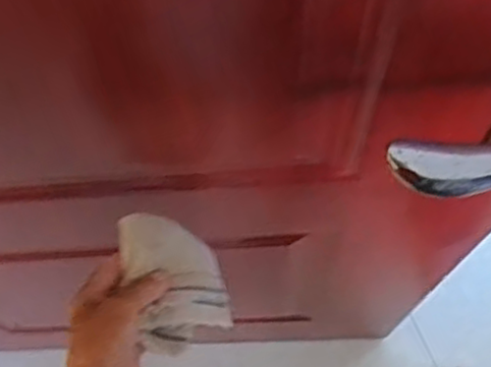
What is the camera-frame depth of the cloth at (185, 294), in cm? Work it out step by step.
Edge pixels: (134, 212), (177, 354)
Real span across the line of sight: about 11.5 cm
Apparent span = sqrt((177 - 134)^2 + (354 - 212)^2) = 148 px
Focal length: about 720 px
Depth = focal length * real span / apparent span = 720 * 11.5 / 148 = 55.9 cm
